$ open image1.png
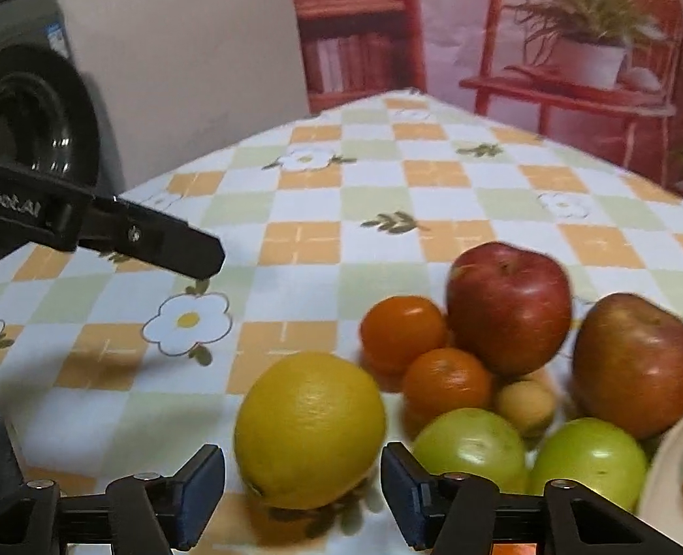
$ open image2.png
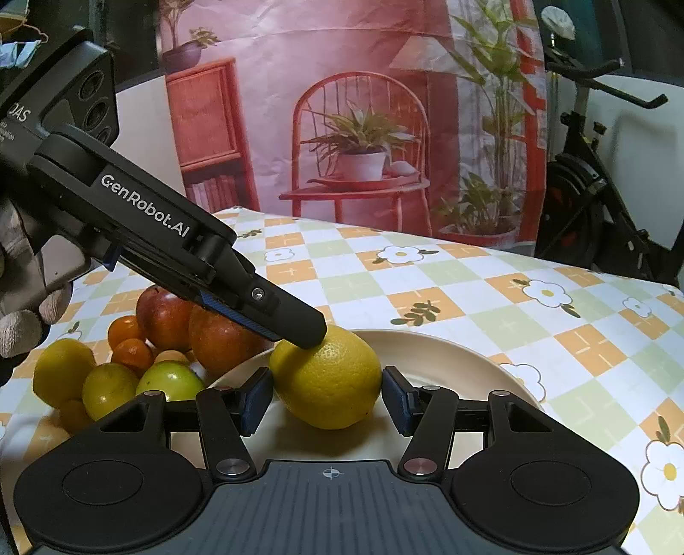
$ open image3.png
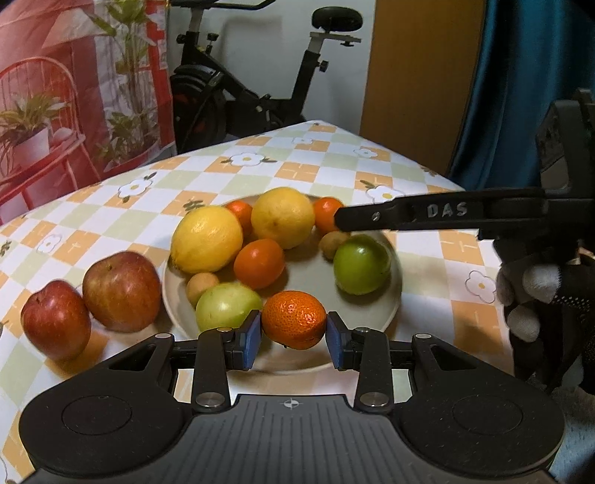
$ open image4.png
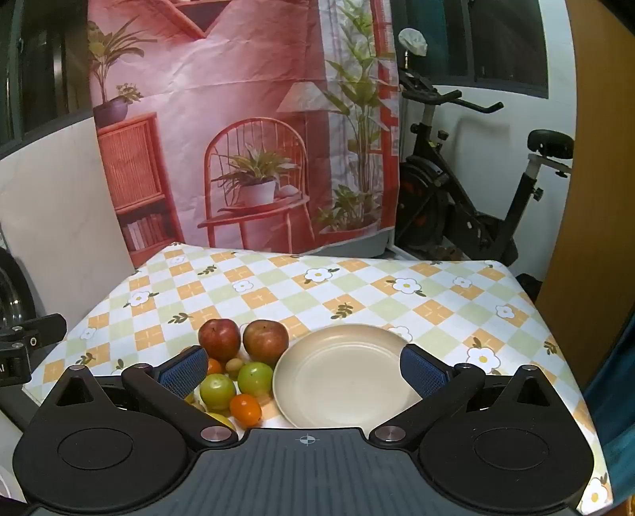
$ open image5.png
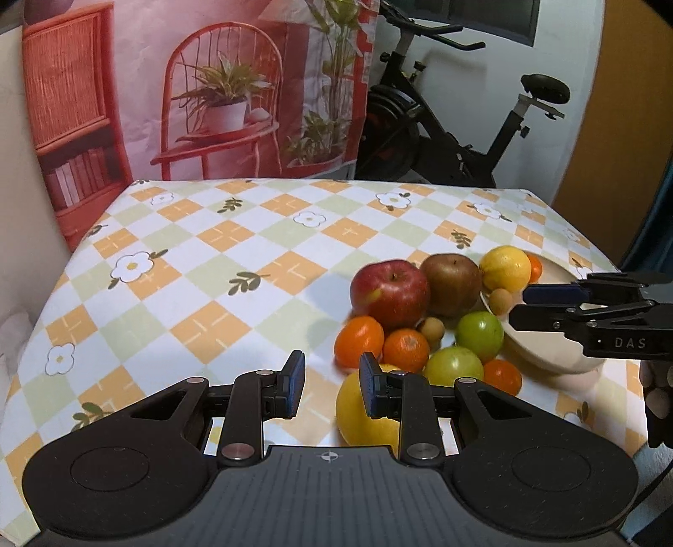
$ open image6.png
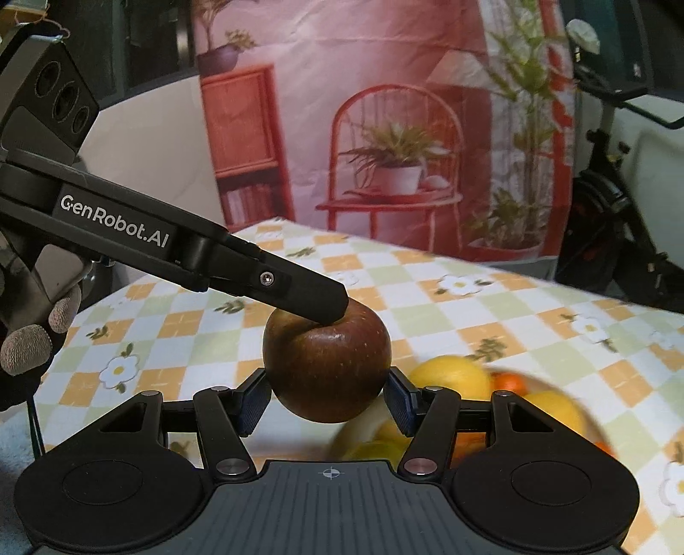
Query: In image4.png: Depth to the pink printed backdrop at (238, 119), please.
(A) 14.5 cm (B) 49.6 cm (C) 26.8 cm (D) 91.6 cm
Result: (D) 91.6 cm
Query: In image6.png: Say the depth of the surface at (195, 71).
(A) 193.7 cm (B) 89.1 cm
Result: (B) 89.1 cm
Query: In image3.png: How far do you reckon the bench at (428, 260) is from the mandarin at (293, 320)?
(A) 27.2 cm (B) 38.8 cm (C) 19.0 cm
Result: (C) 19.0 cm
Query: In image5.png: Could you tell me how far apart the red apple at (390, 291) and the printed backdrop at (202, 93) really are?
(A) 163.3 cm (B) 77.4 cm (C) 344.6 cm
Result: (B) 77.4 cm
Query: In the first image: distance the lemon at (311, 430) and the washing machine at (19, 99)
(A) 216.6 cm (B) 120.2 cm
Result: (B) 120.2 cm
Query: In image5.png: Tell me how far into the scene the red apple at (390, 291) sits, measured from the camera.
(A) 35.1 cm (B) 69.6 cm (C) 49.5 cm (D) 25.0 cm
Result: (D) 25.0 cm
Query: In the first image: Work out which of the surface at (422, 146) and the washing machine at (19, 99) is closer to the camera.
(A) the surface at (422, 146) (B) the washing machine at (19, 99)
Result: (A) the surface at (422, 146)
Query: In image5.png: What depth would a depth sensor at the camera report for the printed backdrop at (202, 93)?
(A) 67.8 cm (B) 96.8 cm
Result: (A) 67.8 cm
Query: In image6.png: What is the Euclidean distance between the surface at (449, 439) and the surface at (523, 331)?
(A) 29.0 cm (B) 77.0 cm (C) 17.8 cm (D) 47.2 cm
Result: (A) 29.0 cm
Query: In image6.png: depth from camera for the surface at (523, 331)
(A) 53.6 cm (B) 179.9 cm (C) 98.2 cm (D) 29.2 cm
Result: (D) 29.2 cm
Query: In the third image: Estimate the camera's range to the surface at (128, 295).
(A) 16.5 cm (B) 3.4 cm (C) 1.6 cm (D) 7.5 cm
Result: (A) 16.5 cm
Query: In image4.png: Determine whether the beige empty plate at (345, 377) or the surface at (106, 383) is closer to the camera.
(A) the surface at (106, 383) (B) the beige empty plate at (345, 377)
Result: (A) the surface at (106, 383)
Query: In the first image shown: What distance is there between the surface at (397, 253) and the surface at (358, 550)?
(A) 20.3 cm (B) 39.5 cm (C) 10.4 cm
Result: (A) 20.3 cm
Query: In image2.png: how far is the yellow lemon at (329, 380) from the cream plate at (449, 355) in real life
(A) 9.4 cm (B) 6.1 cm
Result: (A) 9.4 cm
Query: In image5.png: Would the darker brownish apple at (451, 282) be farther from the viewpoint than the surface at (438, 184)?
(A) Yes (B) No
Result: (B) No
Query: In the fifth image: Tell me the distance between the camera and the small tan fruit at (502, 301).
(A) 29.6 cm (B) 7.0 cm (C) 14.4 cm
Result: (A) 29.6 cm
